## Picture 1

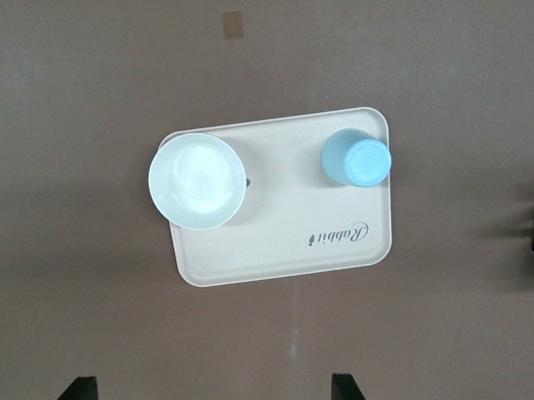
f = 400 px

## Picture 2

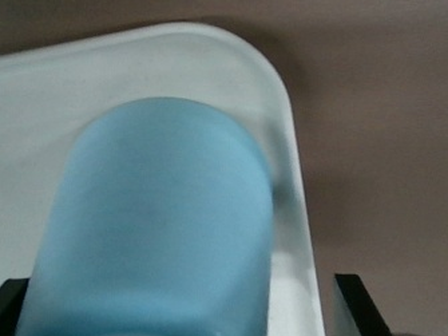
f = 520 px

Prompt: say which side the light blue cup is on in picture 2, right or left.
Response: left

